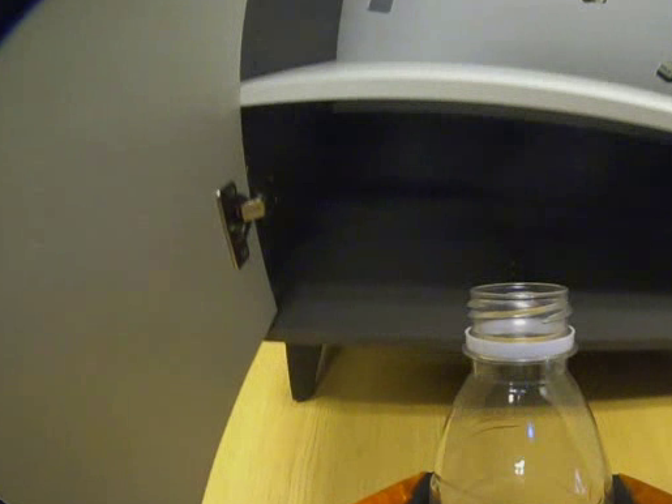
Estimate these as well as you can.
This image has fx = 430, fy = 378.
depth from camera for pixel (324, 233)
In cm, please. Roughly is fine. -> 42 cm
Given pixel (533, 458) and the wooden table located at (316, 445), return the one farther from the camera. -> The wooden table located at (316, 445)
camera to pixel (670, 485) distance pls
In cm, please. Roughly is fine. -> 21 cm
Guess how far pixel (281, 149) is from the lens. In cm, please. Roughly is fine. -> 32 cm
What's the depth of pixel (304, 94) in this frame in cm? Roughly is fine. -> 22 cm
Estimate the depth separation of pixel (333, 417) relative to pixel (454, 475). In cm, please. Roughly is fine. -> 25 cm
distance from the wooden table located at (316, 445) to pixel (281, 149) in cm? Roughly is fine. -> 27 cm
